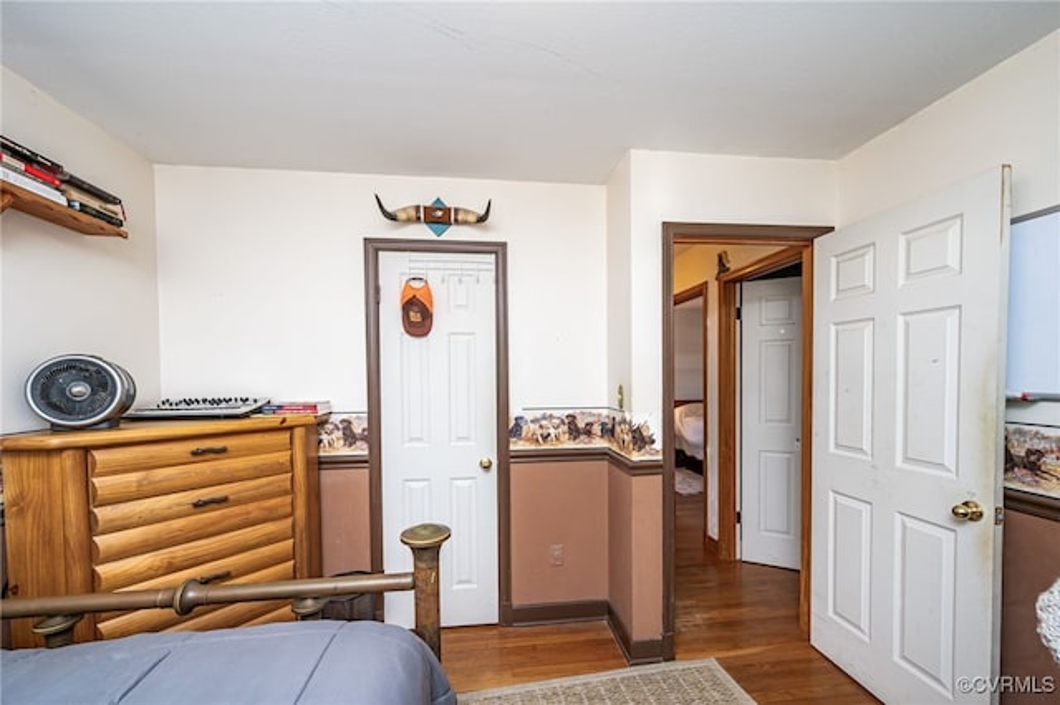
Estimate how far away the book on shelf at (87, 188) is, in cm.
156.1
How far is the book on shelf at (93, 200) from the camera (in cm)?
158.6
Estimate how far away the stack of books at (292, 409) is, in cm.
205.7
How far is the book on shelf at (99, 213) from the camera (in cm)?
159.7
